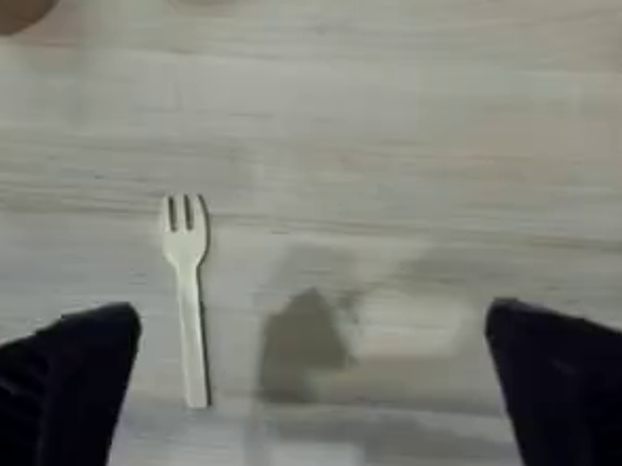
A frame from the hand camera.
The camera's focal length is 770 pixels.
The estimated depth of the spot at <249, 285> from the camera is 404 mm.
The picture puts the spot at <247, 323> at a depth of 403 mm.
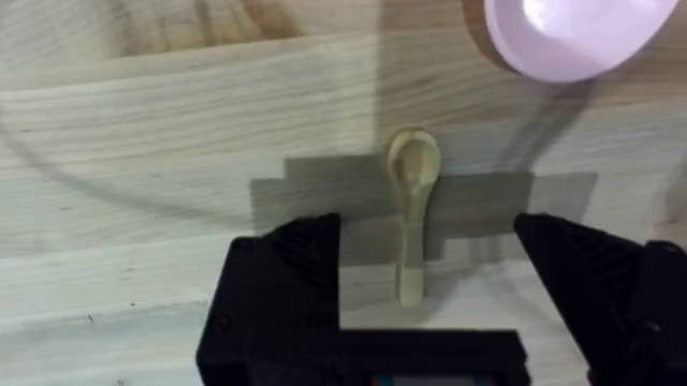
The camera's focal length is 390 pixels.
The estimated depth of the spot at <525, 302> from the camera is 248 mm.
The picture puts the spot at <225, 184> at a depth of 193 mm.
